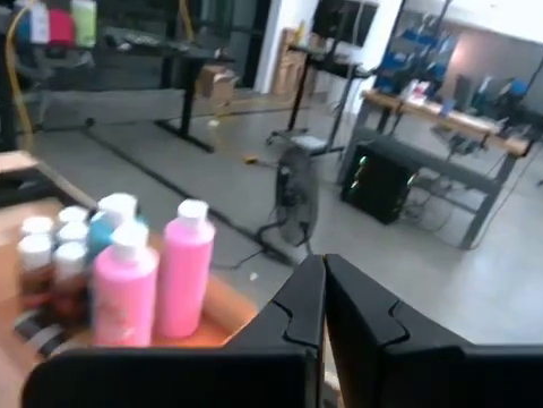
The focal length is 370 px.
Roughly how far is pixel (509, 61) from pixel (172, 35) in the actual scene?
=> 3.58m.
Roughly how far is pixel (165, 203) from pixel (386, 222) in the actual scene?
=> 1.57m.
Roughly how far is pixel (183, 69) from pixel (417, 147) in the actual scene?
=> 2.94m.
